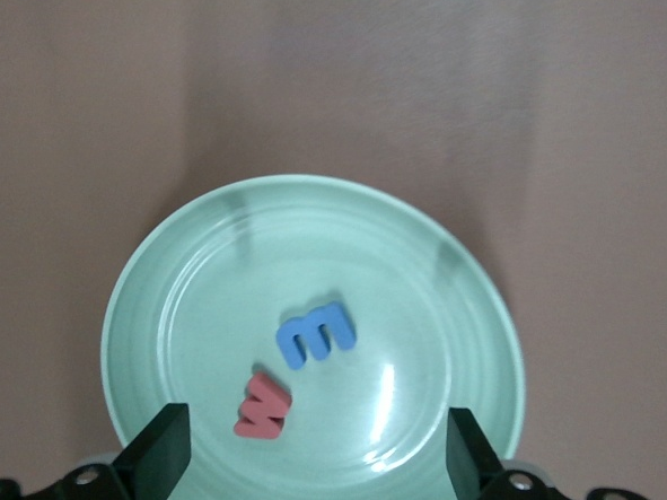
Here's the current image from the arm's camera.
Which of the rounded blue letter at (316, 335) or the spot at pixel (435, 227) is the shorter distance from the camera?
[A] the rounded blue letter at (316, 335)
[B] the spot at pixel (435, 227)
B
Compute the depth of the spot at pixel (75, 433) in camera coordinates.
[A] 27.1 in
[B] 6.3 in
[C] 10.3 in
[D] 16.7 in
C
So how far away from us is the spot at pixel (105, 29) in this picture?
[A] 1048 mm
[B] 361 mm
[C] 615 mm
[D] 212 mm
D
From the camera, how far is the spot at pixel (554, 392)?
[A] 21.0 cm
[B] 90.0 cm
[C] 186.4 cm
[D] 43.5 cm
A
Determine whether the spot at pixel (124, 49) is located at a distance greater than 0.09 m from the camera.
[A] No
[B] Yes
B
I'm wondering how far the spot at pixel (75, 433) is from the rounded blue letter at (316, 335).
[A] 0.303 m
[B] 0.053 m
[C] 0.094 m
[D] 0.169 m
D
